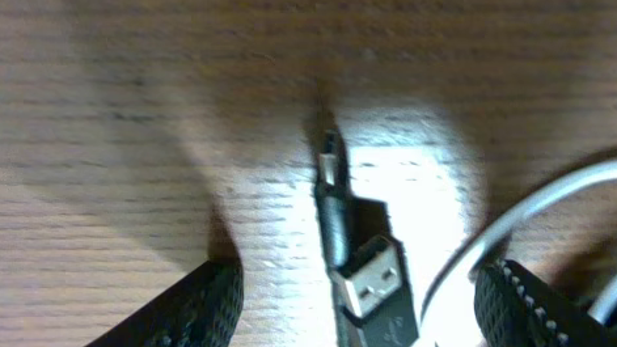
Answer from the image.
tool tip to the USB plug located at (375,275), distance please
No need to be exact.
0.01 metres
